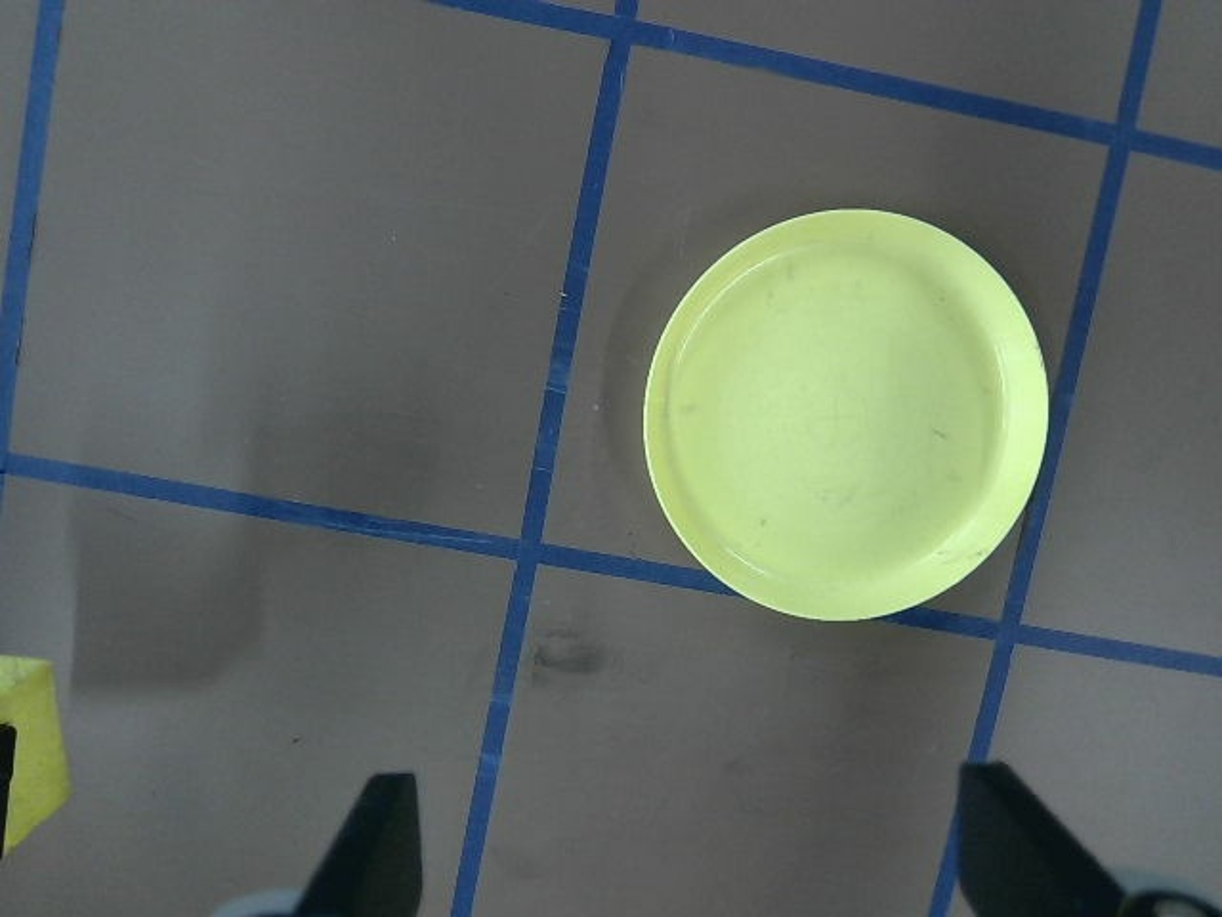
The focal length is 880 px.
Would the yellow plate located at <846, 392> be narrow enough to fit between fingers spread 11 cm apart? Reply YES or NO.
NO
To put the yellow block located at <41, 788> where the yellow plate located at <846, 392> is, should it go right or left in the photo?
right
Which way does the yellow block located at <41, 788> have to go in the picture to reach the yellow plate located at <846, 392>? Up or down?
up
